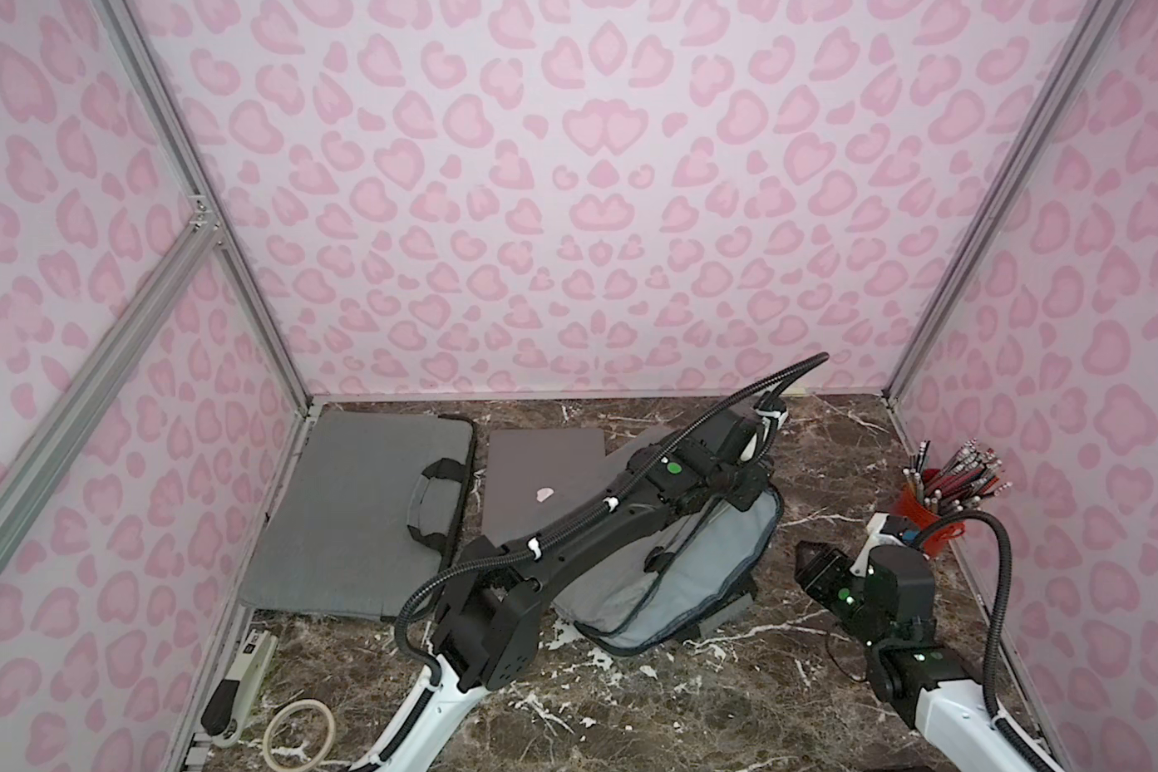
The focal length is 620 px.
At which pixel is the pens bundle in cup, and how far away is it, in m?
(953, 486), 0.922 m
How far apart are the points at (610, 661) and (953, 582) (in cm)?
55.5
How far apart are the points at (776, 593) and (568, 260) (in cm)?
63.8
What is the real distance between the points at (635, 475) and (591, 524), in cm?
7.8
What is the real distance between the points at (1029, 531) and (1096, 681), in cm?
21.8
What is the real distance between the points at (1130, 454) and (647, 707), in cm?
68.9
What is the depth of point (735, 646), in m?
0.91
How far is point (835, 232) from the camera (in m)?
1.01
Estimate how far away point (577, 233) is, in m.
1.01
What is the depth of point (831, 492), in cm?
108.9
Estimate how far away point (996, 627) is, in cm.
57.7
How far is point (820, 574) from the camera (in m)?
0.76
